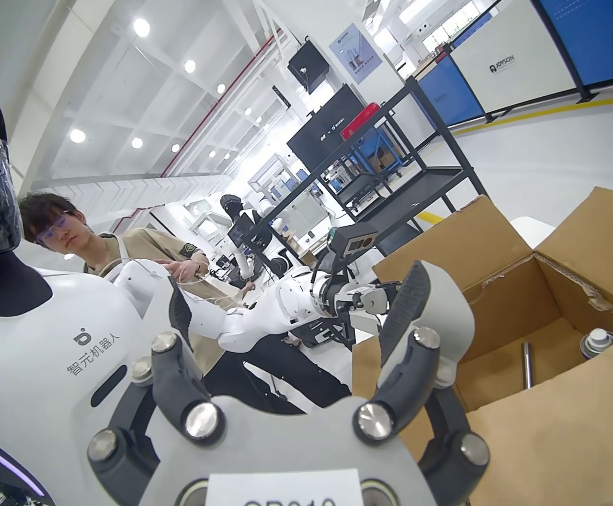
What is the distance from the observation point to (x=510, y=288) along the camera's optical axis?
0.373m

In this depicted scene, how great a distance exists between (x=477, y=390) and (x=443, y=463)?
18.39 inches

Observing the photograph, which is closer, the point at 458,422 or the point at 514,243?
the point at 458,422

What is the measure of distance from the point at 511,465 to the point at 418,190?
0.857 meters

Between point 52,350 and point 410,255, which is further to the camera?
point 410,255

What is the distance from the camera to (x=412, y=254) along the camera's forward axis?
0.423 metres

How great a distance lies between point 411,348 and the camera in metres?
0.071

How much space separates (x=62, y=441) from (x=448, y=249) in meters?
0.597

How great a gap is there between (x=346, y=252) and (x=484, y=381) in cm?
34.6

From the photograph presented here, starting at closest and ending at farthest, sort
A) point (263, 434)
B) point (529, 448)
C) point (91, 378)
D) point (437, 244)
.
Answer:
point (263, 434)
point (529, 448)
point (91, 378)
point (437, 244)

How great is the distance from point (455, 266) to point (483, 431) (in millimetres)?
242

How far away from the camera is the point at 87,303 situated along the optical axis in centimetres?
32.9

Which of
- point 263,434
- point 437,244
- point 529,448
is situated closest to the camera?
point 263,434

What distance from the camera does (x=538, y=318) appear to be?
1.253ft

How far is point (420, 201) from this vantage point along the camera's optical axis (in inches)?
31.24

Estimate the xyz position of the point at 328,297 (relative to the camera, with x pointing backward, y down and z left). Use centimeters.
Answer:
(-38.7, 7.9, -4.2)

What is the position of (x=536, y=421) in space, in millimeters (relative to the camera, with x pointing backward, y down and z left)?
(-207, 170, -233)

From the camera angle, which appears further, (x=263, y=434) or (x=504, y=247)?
(x=504, y=247)

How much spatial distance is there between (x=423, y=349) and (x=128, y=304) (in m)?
0.470

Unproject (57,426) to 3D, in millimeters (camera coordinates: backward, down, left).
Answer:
(-236, 201, 281)

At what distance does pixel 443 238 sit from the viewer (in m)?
0.398

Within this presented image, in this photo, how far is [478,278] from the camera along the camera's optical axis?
382mm

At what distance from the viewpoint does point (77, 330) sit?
295 mm
